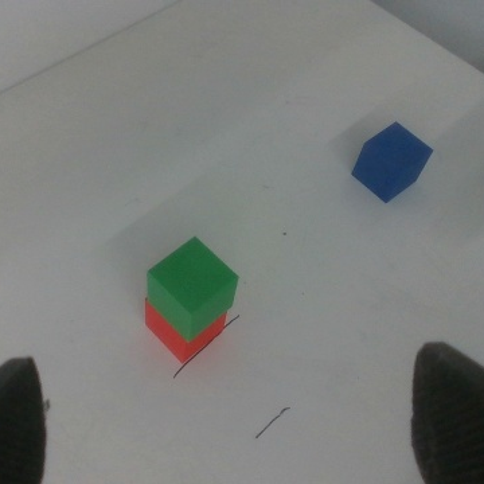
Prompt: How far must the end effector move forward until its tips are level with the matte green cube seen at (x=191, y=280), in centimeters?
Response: approx. 30.7 cm

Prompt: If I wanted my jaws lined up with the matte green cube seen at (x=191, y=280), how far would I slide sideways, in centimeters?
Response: left by 1.8 cm

